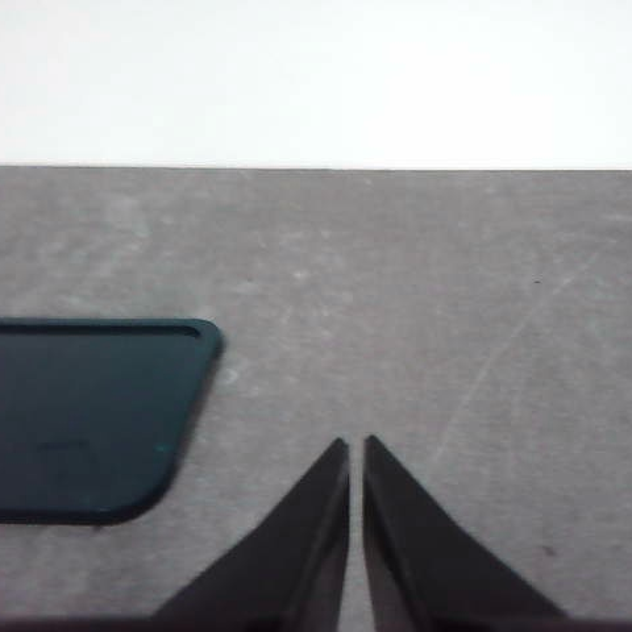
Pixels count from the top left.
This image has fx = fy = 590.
TCP approach offset of the black tray @ (45, 414) ... 6.9 inches
the black tray @ (45, 414) horizontal offset from tool tip ... 6.5 inches to the left
